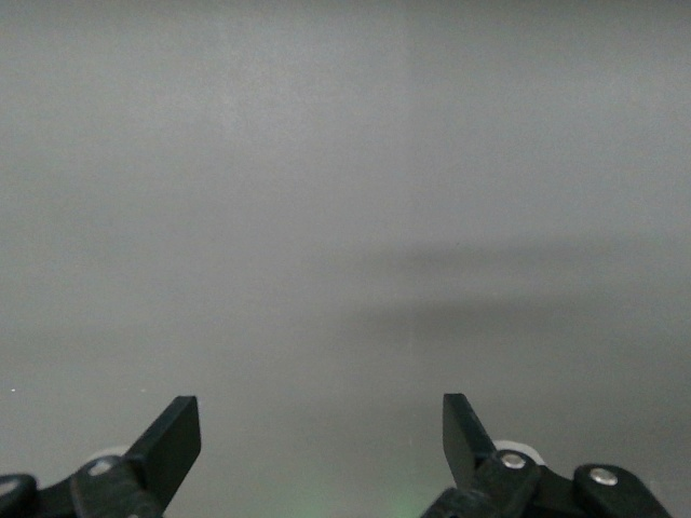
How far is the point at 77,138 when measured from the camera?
503mm

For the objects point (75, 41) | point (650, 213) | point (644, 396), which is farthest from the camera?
point (644, 396)

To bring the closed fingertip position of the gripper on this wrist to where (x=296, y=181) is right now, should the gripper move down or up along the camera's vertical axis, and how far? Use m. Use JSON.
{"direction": "up", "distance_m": 0.162}

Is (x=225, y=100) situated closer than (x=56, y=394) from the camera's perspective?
Yes

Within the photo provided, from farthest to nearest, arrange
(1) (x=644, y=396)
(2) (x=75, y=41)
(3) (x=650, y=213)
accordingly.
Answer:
1. (1) (x=644, y=396)
2. (3) (x=650, y=213)
3. (2) (x=75, y=41)

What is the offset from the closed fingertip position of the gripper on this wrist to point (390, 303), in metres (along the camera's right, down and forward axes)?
(0.064, -0.010, 0.383)

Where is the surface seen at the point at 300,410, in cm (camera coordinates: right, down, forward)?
(-6.8, 20.8, 59.0)

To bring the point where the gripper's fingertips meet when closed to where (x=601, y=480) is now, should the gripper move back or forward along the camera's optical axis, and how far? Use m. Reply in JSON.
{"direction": "back", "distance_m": 0.069}

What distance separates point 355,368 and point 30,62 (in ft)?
1.777

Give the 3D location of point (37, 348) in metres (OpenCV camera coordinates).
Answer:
(-0.430, 0.117, 0.573)

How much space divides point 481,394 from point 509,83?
0.401 m

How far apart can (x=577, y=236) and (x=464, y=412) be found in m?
0.469

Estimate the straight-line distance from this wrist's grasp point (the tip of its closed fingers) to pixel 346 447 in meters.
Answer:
0.484

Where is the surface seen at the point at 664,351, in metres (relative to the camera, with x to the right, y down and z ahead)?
(0.425, 0.118, 0.558)

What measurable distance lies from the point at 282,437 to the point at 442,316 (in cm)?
28.8

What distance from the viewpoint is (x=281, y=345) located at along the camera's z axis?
565 mm

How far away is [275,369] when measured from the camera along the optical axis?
1.884ft

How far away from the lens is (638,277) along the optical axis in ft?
1.749

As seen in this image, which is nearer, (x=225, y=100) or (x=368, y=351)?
(x=225, y=100)

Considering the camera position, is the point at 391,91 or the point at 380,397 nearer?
the point at 391,91

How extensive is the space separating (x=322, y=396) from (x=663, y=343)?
18.34 inches

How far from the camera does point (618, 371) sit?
22.28 inches

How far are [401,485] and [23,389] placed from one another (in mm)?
562

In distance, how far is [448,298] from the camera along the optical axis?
54.4 cm

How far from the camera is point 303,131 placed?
1.627 ft

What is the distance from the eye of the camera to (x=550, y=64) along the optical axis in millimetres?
473

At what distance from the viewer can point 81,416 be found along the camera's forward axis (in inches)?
23.58
